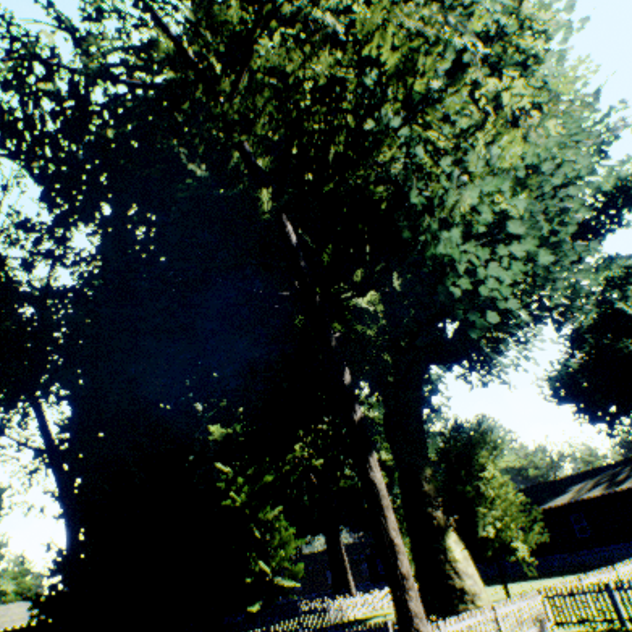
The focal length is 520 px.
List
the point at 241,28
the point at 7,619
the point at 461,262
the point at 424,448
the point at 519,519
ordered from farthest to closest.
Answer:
the point at 7,619, the point at 424,448, the point at 519,519, the point at 461,262, the point at 241,28

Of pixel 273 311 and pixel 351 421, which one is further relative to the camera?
pixel 273 311

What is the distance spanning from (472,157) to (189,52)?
684 centimetres

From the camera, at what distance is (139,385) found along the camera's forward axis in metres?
30.6

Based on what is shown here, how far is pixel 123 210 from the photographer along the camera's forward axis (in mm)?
14107

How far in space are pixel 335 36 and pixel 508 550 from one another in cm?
2040

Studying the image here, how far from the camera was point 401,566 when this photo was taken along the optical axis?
32.8 ft

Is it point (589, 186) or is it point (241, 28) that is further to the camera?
point (589, 186)

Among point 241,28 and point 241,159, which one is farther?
point 241,159

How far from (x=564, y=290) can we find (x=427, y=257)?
841cm

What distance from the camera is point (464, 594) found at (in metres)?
22.3

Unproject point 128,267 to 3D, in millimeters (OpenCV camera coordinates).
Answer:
(-5442, -1362, 14938)

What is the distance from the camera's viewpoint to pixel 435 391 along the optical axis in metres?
40.4

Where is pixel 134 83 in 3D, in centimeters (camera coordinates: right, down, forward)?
(-408, -518, 1178)

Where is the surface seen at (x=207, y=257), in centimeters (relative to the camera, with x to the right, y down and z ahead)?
(-385, -200, 1830)

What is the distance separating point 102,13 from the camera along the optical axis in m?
10.6

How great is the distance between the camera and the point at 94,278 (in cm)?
1841

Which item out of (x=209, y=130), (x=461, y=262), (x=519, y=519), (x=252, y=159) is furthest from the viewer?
(x=519, y=519)

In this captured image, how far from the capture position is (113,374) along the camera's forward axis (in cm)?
2263

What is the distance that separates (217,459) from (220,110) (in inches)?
1820

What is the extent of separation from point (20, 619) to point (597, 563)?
164 ft

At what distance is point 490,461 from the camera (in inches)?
844

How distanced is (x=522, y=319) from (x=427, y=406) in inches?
784
